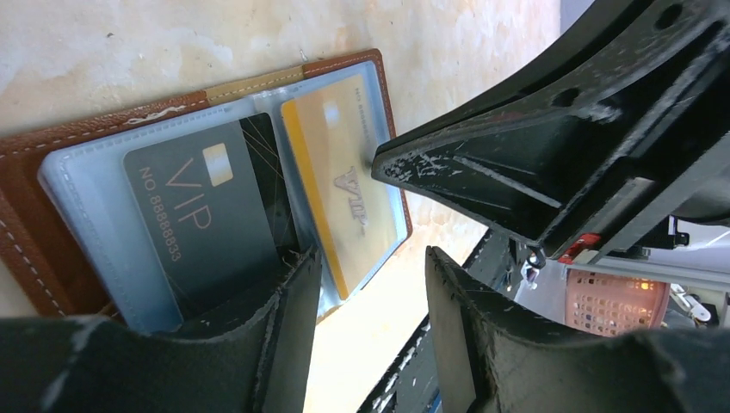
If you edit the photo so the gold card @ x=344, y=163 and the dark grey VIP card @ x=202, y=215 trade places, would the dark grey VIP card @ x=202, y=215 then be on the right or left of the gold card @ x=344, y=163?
right
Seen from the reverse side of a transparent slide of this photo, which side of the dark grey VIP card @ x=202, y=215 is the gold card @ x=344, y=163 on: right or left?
left
